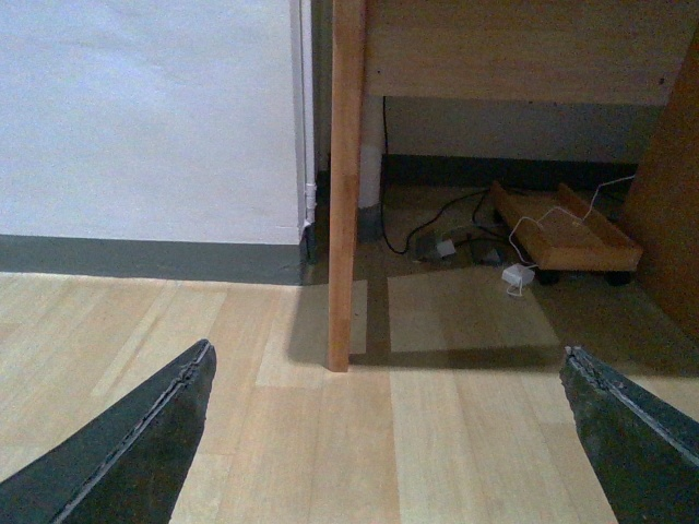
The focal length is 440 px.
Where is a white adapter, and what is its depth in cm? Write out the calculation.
Location: (518, 275)
Edges: (504, 269), (530, 281)
Size in pixels = √((530 − 504)² + (281 − 269)²) = 29 px
Actual size ≈ 6.8 cm
Depth = focal length × actual size / size in pixels = 440 × 6.8 / 29 = 103.2 cm
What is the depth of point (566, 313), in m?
0.998
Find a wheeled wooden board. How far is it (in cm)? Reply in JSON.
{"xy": [564, 242], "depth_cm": 108.8}
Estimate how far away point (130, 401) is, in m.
0.075
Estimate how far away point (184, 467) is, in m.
0.086
